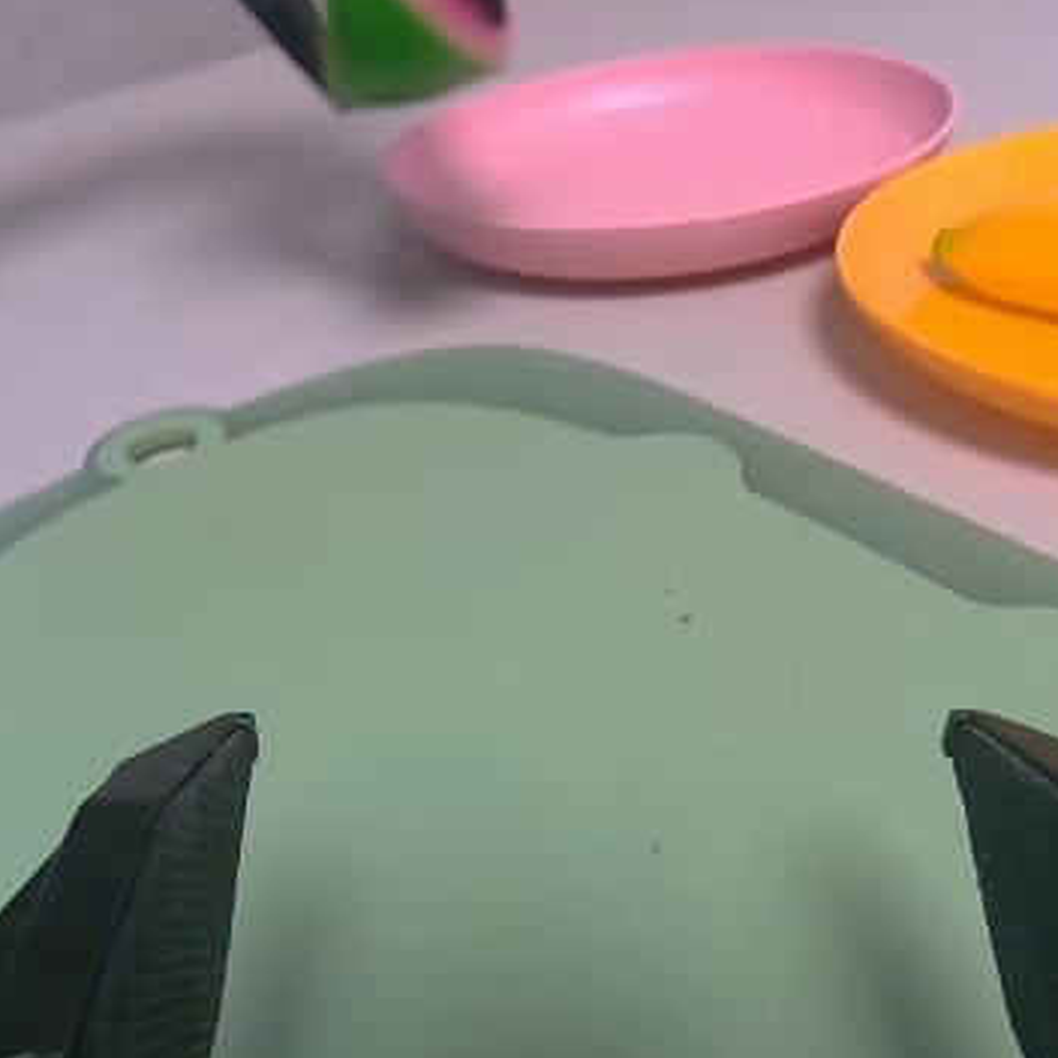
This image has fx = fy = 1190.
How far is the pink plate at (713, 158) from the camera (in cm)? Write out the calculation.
Actual size ≈ 18.2 cm
Endpoints: (402, 203), (952, 124)
Size in pixels = sqrt((952 - 402)^2 + (203 - 124)^2) = 556 px
Depth = focal length * actual size / size in pixels = 1190 * 18.2 / 556 = 39.0 cm
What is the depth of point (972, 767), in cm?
12.2
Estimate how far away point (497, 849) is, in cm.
19.2
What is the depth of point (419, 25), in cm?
29.6
